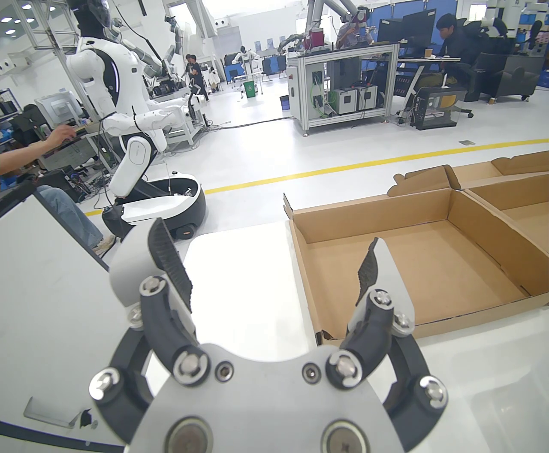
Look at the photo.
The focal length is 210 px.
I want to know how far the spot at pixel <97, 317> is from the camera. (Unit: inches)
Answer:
Roughly 18.1 inches.
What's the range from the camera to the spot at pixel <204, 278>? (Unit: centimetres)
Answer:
That's 40.1 centimetres.
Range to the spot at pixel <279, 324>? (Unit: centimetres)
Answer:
Roughly 31.6 centimetres from the viewpoint.
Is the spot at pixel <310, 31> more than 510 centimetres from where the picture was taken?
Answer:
No.
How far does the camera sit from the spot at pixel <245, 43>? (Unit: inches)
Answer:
Maybe 195.4 inches.
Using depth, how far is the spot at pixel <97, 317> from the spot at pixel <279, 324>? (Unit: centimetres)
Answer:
About 44.8 centimetres, straight-line.
